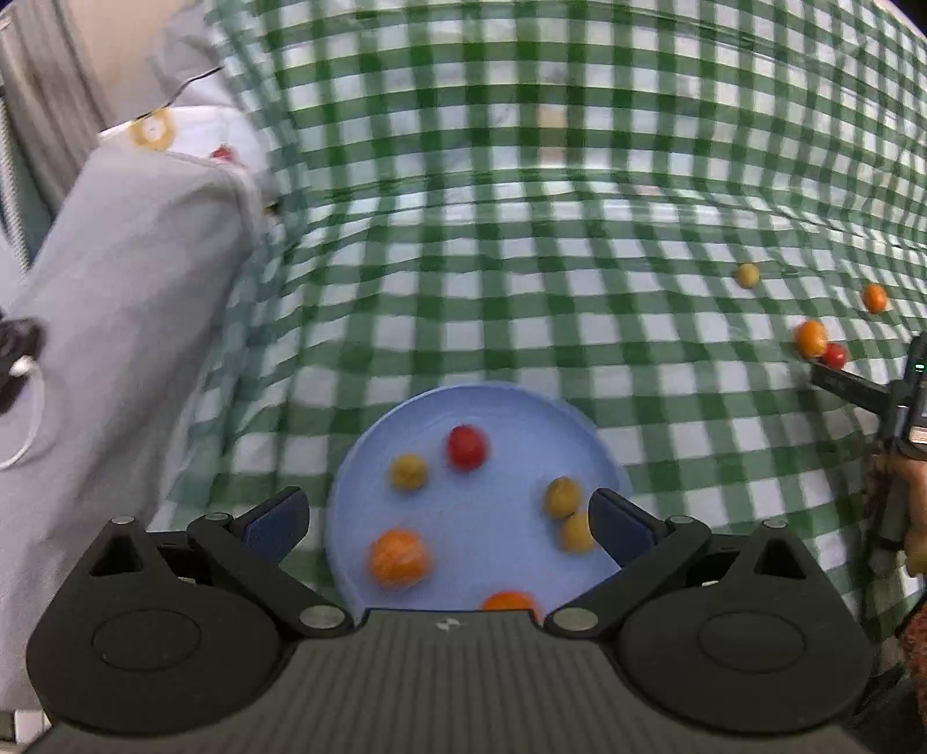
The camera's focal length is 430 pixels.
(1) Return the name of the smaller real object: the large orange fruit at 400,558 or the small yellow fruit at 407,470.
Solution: the small yellow fruit
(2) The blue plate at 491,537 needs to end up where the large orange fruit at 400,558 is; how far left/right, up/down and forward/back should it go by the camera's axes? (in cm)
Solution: 5.7cm left, then 0.3cm down, then 3.0cm back
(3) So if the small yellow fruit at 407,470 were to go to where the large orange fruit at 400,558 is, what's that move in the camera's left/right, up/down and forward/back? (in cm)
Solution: 0.0cm left, then 4.6cm down, then 4.6cm back
